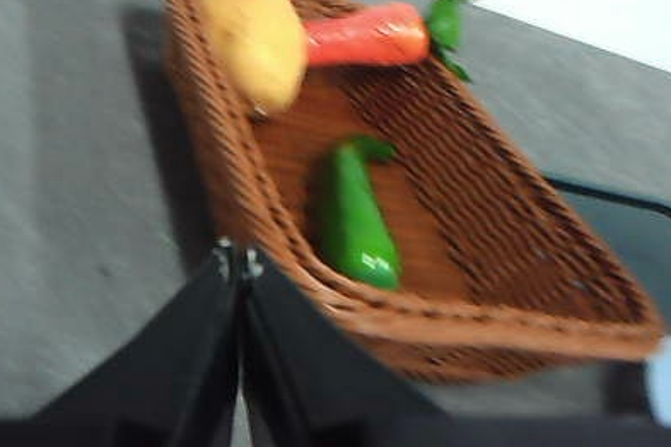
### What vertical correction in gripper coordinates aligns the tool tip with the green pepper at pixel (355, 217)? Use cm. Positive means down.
+8.7

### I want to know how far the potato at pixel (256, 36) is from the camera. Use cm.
39.4

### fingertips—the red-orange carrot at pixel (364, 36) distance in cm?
35.9

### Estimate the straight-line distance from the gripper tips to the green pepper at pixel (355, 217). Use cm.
20.8

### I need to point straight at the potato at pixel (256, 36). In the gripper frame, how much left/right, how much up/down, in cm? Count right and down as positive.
+0.9, +2.9

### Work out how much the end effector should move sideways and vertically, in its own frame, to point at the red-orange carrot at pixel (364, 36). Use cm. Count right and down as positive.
+7.7, +5.0

